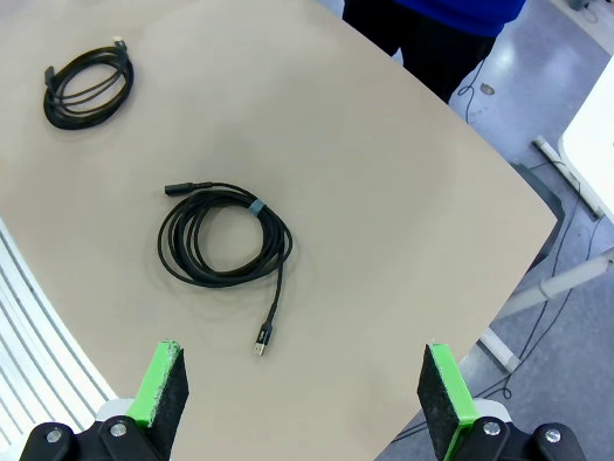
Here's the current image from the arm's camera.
Question: So how far is the spot at pixel <133, 110> from the spot at pixel <43, 433>? Answer in cm.
Answer: 52.4

Question: The spot at pixel <43, 433> nearer to the lens than the spot at pixel <338, 448>? (Y/N)
Answer: Y

Question: Tell me by how much the spot at pixel <600, 53> is farther from the camera than the spot at pixel <133, 110>. Answer in cm.
Answer: 186.7

Question: Estimate, in the real 3D scene, the distance from the spot at pixel <600, 53> to the spot at pixel <337, 302>. Answer in cm.
Answer: 319.7

Question: Looking at this photo, what's the depth of the spot at pixel <105, 255>? Answer in cm.
Answer: 44.8

Question: Taking 20cm as the threshold, is the spot at pixel <337, 302> beyond it from the camera? (Y/N)
Answer: Y

Question: Let me know whether the spot at pixel <28, 253> is farther from the camera than 20cm. (Y/N)
Answer: Y

